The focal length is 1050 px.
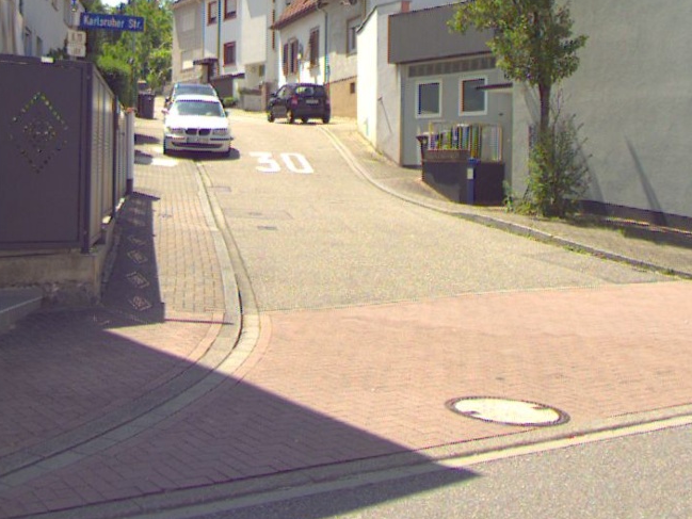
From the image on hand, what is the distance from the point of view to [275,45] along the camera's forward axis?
167 feet

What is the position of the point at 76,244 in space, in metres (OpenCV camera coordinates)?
(-2.57, -0.12, 9.80)

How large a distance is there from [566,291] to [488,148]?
13234 mm

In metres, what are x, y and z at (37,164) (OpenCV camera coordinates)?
(-2.87, -0.83, 9.48)

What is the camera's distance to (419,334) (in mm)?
9242

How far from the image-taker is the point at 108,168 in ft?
46.2

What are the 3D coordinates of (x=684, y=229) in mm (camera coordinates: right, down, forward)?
(5272, -512, 17900)

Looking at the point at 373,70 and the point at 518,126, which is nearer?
the point at 518,126

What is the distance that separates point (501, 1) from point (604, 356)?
38.1 feet

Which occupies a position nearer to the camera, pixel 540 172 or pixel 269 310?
pixel 269 310

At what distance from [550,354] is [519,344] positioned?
1.28ft

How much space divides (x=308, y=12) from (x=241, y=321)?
37.7 m

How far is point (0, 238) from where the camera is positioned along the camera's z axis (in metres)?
9.17

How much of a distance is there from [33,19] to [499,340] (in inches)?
1025

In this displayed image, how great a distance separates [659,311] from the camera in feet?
36.3

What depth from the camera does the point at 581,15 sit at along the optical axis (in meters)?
20.2

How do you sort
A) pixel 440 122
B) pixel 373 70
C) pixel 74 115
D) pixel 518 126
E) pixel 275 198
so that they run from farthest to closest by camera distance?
1. pixel 373 70
2. pixel 440 122
3. pixel 518 126
4. pixel 275 198
5. pixel 74 115

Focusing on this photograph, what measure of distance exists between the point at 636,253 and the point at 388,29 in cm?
1349

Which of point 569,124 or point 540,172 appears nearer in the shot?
point 540,172

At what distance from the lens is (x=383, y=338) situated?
356 inches

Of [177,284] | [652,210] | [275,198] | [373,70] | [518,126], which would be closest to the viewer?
[177,284]

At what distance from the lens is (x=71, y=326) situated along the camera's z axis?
8433 millimetres

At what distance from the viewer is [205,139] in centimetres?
2575
